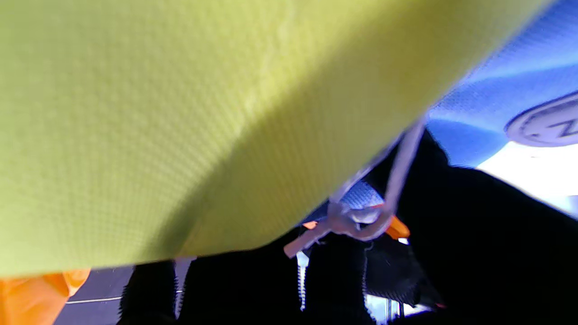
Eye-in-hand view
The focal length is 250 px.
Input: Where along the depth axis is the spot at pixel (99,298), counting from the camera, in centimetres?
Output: 44.8
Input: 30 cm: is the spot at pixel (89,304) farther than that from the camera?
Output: Yes.
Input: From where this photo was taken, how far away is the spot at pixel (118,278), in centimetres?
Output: 46.7
